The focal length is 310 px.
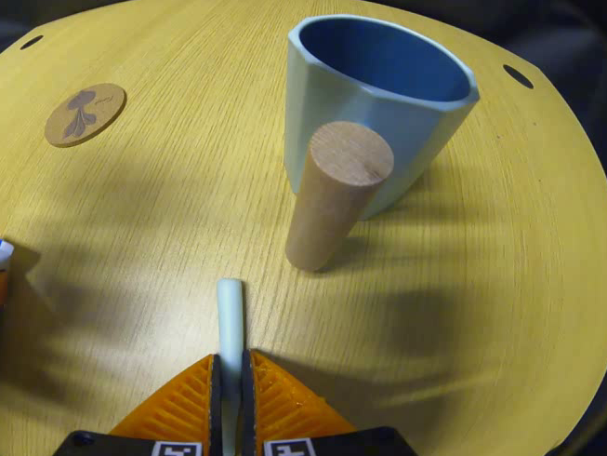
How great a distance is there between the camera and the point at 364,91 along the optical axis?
82mm

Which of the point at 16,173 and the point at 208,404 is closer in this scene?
the point at 208,404

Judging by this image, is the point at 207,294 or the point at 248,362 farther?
the point at 207,294

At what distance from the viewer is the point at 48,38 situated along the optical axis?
0.278m

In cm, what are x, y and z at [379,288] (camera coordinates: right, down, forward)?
(4.4, 3.7, 16.1)

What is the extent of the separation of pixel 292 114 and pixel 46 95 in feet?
0.980

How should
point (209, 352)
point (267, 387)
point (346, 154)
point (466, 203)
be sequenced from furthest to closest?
point (466, 203) → point (209, 352) → point (267, 387) → point (346, 154)

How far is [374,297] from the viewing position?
0.158m

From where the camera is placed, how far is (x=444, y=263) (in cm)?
17.1

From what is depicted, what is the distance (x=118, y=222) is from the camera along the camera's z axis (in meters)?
0.158

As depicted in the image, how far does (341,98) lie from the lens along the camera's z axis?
90mm

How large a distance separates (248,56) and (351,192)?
0.797ft

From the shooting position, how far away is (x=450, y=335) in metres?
0.154

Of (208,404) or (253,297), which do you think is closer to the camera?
(208,404)

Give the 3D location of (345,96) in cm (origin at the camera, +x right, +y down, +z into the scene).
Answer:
(1.6, -4.8, 8.8)

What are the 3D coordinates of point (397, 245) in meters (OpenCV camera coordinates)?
(0.056, 0.011, 0.172)

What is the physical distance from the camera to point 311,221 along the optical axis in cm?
9.3

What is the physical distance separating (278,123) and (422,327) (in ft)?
0.572

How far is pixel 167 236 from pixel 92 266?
0.175 feet

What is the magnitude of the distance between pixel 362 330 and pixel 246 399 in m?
0.076

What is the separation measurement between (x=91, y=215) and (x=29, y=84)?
29.2 centimetres

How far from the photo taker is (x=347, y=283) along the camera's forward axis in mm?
160

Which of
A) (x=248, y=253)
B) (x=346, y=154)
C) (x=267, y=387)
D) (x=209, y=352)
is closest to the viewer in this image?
(x=346, y=154)
